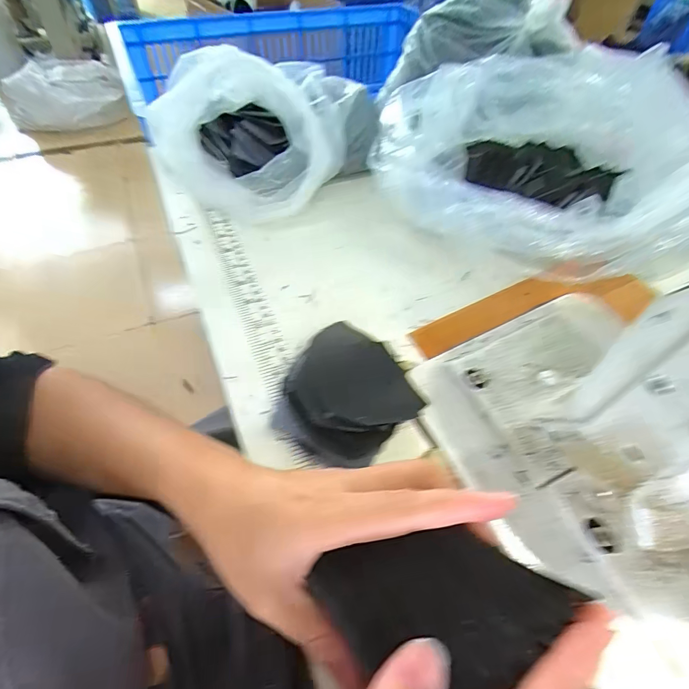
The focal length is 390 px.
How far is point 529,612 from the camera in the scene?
150 mm

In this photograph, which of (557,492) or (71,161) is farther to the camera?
(71,161)

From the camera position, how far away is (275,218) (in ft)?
1.341

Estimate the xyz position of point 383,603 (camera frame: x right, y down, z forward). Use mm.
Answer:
(15, 104, 156)

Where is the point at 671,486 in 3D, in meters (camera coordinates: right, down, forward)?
(0.151, 0.066, 0.179)

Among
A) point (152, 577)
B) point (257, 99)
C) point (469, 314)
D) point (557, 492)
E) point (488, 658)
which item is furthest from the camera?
point (257, 99)

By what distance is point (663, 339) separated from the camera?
14.7 centimetres

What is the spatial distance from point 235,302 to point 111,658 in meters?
0.246

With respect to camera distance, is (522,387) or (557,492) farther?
(522,387)

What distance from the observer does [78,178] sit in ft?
6.443

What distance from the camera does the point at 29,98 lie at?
1.963 meters

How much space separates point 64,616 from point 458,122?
20.90 inches

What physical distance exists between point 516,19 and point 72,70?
2210 mm

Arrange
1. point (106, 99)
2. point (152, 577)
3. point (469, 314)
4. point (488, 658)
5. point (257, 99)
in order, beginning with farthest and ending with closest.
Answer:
1. point (106, 99)
2. point (257, 99)
3. point (469, 314)
4. point (152, 577)
5. point (488, 658)

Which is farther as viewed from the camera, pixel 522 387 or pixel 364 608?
pixel 522 387

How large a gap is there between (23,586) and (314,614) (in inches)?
5.13

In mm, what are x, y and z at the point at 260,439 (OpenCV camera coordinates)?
(-57, 64, 261)

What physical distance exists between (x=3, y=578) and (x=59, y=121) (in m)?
2.572

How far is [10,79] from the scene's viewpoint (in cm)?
192.5

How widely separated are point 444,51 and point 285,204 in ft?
0.969

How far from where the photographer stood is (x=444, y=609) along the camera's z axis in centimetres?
15.1

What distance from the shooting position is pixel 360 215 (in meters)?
0.417

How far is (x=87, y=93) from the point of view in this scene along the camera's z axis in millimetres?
1913
